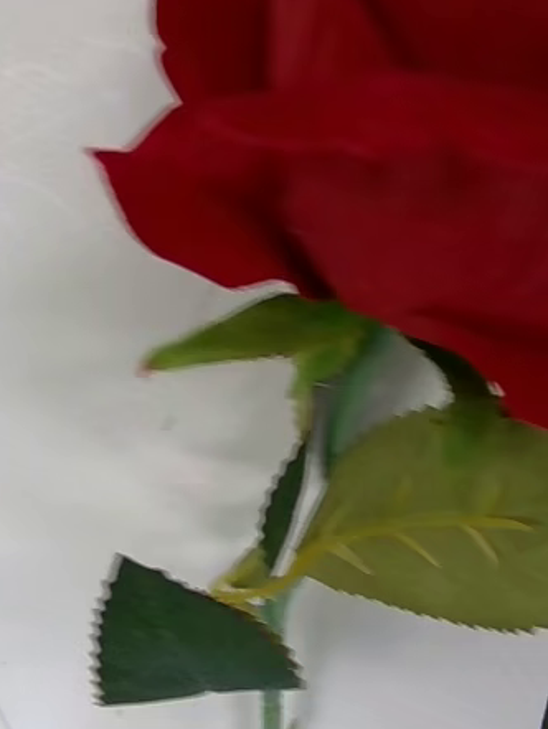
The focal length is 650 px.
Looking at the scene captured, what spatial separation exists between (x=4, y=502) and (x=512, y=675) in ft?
0.451

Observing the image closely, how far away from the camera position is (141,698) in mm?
96

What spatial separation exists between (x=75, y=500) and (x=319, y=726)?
9.6 centimetres

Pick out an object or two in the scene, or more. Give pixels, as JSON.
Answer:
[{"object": "big bloom", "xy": [423, 114]}]

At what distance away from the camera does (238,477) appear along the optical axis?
15.0 centimetres

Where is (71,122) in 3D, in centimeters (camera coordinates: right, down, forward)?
(-3.9, -4.6, 12.3)

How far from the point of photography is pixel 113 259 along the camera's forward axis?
133 mm

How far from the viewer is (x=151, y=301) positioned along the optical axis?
0.136 m

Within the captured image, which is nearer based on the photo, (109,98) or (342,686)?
(109,98)

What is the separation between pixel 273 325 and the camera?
8.6cm

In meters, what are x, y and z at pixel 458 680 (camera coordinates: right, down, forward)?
(0.047, 0.081, 0.165)

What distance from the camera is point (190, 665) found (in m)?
0.092

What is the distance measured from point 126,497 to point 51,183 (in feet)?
0.250

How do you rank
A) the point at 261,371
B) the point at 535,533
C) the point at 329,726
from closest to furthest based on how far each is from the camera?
the point at 535,533, the point at 261,371, the point at 329,726

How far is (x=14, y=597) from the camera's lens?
0.184m

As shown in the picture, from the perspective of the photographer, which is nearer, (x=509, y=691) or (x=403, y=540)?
(x=403, y=540)

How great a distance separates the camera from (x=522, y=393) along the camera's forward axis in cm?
7.7

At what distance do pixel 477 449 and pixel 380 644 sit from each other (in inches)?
3.21
